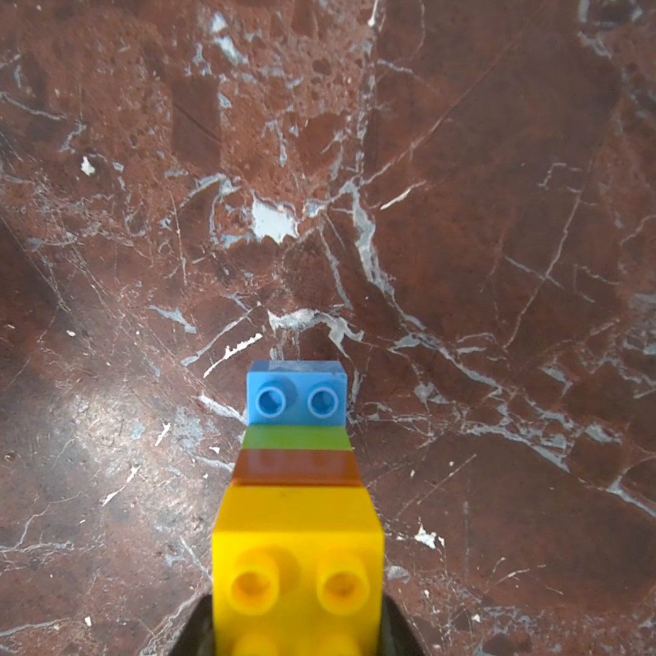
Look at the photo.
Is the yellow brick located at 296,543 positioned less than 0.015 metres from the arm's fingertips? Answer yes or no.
no
